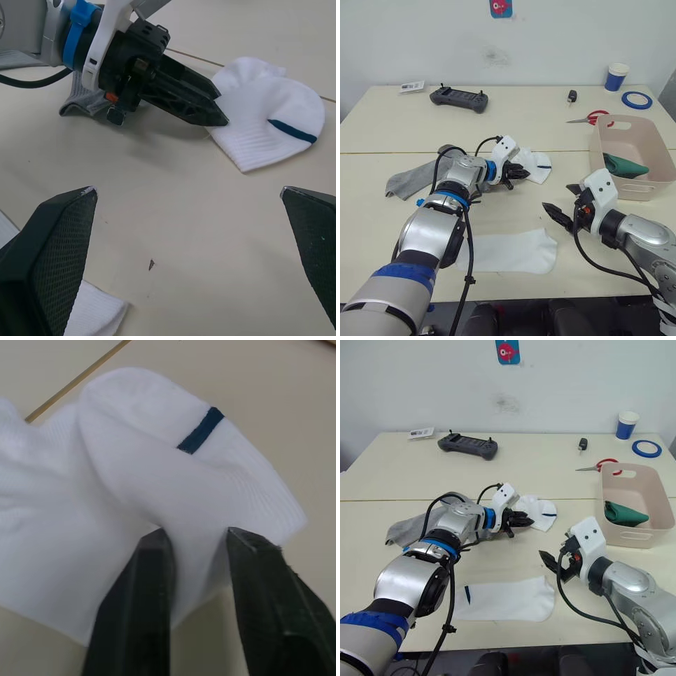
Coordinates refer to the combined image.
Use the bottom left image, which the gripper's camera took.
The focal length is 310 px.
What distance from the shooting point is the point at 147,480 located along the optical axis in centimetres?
10.2

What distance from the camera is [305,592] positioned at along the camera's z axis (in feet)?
0.214

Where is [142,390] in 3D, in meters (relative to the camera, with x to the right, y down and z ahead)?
(-0.012, -0.056, 0.147)

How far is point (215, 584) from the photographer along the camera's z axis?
91mm

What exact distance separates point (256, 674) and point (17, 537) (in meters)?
0.091

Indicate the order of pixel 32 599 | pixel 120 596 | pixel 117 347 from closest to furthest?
pixel 120 596 → pixel 32 599 → pixel 117 347

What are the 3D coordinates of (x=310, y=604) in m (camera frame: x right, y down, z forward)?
(0.029, 0.020, 0.063)

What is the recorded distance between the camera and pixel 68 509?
4.63 inches

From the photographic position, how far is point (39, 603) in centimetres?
10.6

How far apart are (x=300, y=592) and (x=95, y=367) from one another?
185 millimetres

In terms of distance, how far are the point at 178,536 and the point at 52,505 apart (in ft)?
0.181

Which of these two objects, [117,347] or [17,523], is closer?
[17,523]

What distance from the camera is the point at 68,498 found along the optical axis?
119 millimetres

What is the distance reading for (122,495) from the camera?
0.104m

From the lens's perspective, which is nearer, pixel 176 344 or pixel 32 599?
pixel 32 599

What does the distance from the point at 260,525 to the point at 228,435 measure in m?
0.049

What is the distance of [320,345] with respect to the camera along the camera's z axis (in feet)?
0.745
